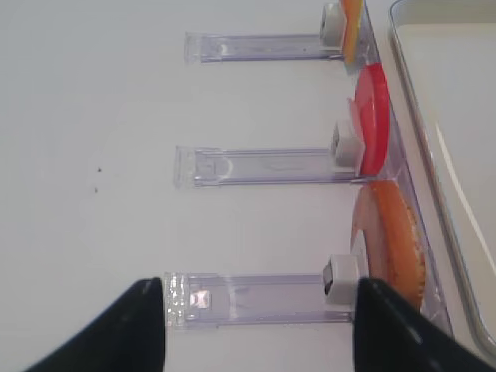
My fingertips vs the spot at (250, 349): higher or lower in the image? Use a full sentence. The fingertips are higher in the image.
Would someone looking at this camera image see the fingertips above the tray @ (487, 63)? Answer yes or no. No.
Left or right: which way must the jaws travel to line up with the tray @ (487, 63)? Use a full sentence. Compared with the jaws, the tray @ (487, 63) is off to the right.
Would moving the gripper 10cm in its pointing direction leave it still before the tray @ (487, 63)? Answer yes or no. Yes
